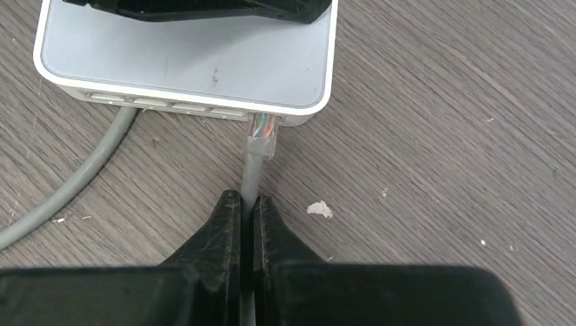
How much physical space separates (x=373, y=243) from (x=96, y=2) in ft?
0.42

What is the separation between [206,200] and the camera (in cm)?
15.1

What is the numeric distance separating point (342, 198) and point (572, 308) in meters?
0.10

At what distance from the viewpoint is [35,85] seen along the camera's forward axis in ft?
0.48

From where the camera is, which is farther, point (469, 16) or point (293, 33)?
point (469, 16)

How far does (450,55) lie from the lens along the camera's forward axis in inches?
6.61

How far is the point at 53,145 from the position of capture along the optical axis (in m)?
0.15

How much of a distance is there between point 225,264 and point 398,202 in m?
0.10

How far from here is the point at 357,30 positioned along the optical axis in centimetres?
16.5

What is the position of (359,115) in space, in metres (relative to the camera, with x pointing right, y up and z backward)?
(0.030, 0.020, -0.161)

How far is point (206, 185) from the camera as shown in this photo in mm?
151

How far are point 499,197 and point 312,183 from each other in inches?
3.09

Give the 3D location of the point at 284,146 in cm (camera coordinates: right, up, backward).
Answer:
(-0.2, 0.7, -15.6)

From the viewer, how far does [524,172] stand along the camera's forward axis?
0.544 feet

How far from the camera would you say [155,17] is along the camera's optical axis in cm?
9.3

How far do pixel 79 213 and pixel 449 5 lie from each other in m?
0.18

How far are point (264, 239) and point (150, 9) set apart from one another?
64 millimetres

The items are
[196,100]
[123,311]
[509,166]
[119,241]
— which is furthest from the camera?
[509,166]

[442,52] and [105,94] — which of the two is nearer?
[105,94]

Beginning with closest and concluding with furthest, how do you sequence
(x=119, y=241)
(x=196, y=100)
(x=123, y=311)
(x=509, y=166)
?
(x=123, y=311) < (x=196, y=100) < (x=119, y=241) < (x=509, y=166)

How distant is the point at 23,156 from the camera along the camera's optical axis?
0.14m

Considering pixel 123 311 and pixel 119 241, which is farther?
pixel 119 241

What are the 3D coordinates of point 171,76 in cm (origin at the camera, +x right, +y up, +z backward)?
(-3.9, 2.9, -12.4)
